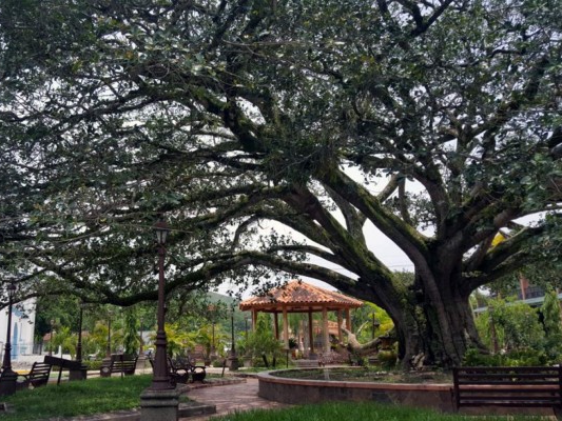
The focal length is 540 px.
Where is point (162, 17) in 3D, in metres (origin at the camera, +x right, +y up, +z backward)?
(-1.87, 3.06, -8.57)

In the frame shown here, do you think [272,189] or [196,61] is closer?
[196,61]

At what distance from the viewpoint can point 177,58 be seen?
7249mm

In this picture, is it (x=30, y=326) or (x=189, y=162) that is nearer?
(x=189, y=162)

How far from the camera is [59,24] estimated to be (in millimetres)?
7744

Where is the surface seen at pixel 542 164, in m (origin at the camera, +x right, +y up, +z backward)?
(2.91, 0.51, -5.96)

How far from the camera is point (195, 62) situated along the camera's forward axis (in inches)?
276

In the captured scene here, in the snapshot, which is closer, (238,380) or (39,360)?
(238,380)

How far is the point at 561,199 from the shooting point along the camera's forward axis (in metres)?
6.57

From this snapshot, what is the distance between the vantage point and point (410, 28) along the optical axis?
972cm

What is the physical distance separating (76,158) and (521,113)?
6751mm

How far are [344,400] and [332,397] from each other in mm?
360

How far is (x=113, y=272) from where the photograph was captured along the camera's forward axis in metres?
12.4

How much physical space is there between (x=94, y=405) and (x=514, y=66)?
31.6ft

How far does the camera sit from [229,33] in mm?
8503

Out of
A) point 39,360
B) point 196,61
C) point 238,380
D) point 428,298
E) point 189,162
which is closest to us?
point 196,61

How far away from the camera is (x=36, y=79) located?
805 centimetres

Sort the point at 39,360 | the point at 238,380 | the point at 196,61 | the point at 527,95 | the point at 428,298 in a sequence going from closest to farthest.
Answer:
the point at 196,61
the point at 527,95
the point at 428,298
the point at 238,380
the point at 39,360

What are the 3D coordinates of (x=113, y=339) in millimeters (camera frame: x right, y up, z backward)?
(-10694, -8242, -34577)

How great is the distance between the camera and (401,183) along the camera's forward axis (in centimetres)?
1392

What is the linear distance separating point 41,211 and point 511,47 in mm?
7734

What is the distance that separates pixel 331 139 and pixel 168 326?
25.1 metres

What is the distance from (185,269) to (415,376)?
609cm
